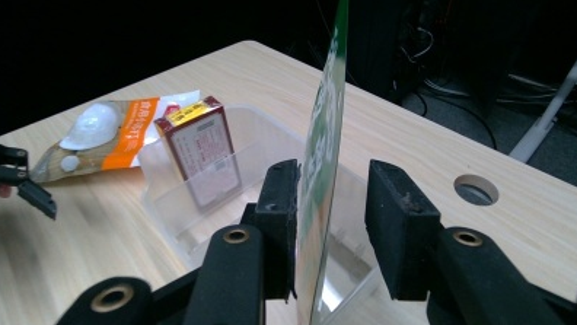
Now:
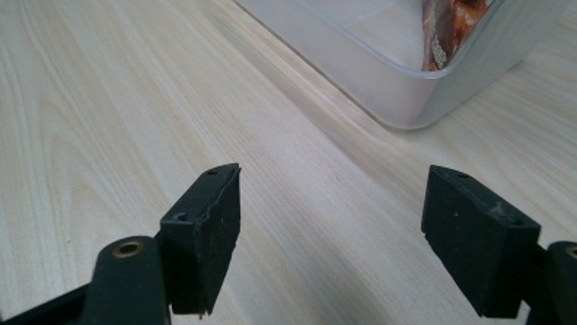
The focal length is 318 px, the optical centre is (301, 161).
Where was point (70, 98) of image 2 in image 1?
out of view
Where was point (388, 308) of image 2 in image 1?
out of view
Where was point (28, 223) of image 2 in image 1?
out of view
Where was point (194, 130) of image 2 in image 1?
out of view
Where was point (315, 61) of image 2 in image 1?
hidden
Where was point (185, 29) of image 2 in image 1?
[126, 265]
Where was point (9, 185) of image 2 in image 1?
out of view
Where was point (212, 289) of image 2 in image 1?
on the gripper
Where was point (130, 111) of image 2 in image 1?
out of view
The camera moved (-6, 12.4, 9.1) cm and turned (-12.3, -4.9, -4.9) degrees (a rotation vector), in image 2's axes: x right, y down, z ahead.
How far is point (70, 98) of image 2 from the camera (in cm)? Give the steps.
Match in image 1: out of view, so can't triangulate
Depth by eye ≈ 21.4 cm
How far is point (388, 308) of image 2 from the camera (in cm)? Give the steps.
Match in image 1: out of view, so can't triangulate
Depth by eye ≈ 13.3 cm
